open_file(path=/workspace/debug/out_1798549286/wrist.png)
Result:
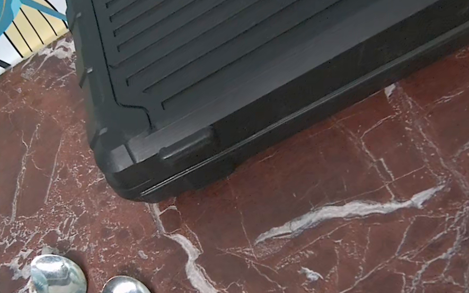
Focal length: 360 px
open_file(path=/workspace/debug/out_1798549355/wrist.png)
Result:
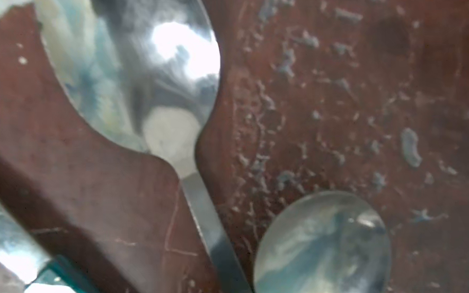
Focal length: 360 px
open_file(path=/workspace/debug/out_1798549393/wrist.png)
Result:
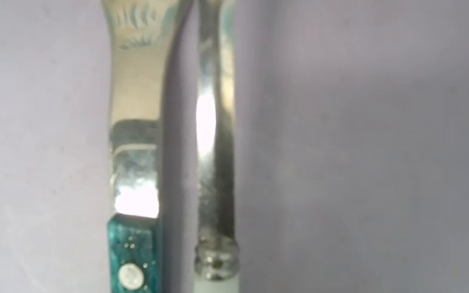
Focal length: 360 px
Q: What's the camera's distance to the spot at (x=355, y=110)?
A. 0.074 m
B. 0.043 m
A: A
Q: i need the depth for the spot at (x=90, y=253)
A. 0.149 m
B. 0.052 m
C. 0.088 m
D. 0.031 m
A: C
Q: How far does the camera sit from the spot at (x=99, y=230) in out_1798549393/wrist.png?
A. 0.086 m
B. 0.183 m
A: A
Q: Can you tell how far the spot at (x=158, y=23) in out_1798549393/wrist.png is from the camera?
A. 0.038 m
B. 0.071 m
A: B
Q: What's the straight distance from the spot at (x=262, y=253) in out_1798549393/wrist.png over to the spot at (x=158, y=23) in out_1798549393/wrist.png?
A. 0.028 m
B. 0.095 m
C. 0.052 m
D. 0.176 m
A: C
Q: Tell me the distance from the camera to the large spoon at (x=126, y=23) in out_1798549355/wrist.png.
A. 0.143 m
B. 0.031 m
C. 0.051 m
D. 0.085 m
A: D
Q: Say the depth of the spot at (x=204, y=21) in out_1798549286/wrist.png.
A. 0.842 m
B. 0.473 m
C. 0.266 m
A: C
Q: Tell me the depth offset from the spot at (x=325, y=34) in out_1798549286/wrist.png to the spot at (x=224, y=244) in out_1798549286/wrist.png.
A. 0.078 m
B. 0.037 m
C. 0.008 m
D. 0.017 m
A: B
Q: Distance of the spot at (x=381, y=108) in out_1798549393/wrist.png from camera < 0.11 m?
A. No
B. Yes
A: B
